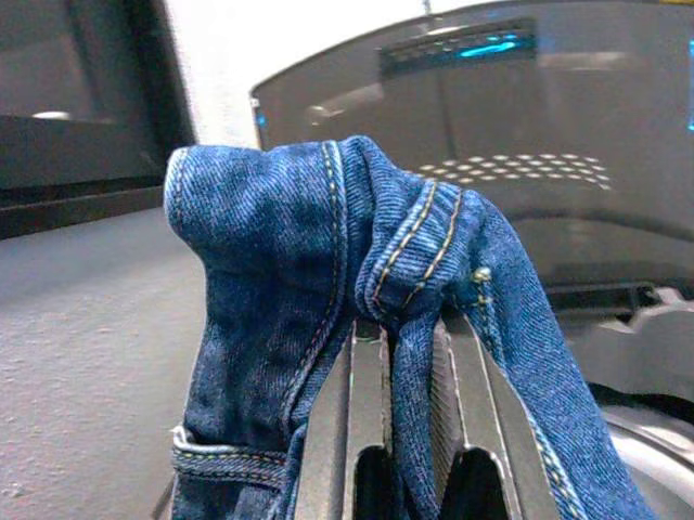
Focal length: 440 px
Depth-wise, which is further back, the spot at pixel (182, 154) or the spot at pixel (144, 475)?
Answer: The spot at pixel (144, 475).
What depth does the camera see the spot at pixel (300, 391) at? No need to be exact.
Answer: About 0.11m.
How far is the spot at pixel (341, 447) from me, looking through this camera? No need to be exact.
Answer: About 0.07m.
In three-dimensional space, how far apart are the spot at pixel (341, 447) and the spot at pixel (256, 386)? No need to be exact.
Answer: About 0.05m.
In this picture, how far from the camera is the spot at pixel (651, 269)? No need to be exact.
Answer: About 0.38m.
the spot at pixel (256, 386) or the spot at pixel (361, 388) nearer to camera
Answer: The spot at pixel (361, 388).
Let me check the distance from the spot at pixel (651, 269) to the spot at pixel (144, 475). No need to be exact.
Answer: About 0.57m.
